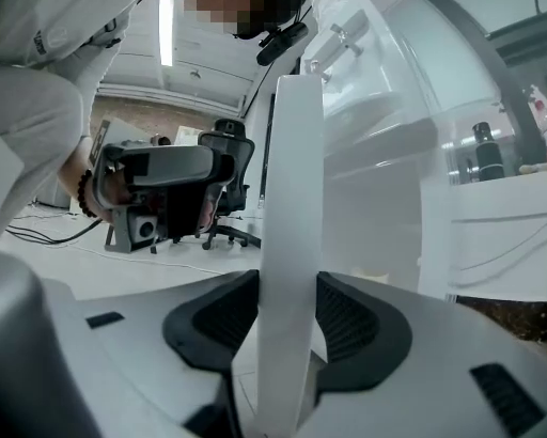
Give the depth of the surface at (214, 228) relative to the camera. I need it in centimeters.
144.8 centimeters.
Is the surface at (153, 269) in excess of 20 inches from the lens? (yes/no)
Yes.
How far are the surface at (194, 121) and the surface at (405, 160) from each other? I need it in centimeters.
386.8 centimeters.
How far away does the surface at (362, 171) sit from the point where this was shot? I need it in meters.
0.230 meters.
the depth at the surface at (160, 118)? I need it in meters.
2.616 meters.
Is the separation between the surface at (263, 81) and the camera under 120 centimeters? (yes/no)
No.
